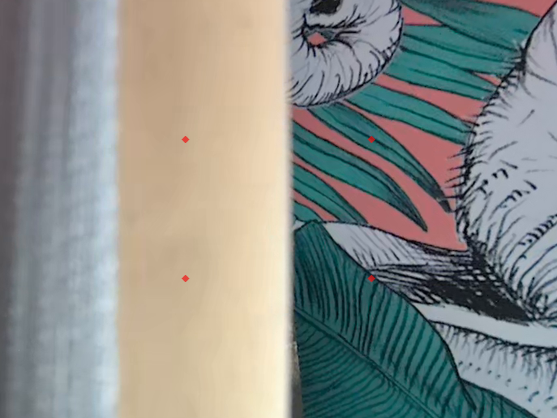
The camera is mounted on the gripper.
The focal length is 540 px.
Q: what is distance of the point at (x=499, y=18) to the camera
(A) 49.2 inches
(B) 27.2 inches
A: B
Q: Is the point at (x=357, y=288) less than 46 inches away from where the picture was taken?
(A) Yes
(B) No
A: A
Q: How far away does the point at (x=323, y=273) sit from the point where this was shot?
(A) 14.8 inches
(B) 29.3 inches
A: B
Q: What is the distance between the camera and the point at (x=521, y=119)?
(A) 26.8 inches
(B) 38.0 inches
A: A
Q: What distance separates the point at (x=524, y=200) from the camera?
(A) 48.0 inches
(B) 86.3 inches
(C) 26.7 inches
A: C
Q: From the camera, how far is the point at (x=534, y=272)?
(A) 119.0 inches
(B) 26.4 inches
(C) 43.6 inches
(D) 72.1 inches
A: B
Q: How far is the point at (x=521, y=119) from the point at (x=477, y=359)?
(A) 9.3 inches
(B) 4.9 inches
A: A
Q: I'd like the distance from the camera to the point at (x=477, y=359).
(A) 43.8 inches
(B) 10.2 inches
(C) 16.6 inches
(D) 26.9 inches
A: D
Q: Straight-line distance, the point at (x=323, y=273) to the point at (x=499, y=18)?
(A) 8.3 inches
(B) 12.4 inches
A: B
